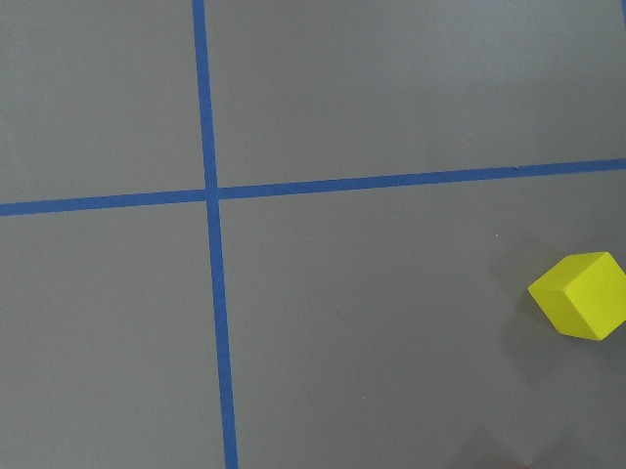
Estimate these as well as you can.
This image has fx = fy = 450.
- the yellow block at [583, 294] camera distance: 34.3 cm
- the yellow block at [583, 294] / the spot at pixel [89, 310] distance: 38.4 cm
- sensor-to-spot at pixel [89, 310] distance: 36.3 cm
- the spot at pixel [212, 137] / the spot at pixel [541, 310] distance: 31.9 cm
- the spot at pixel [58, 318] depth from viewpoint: 36.0 cm
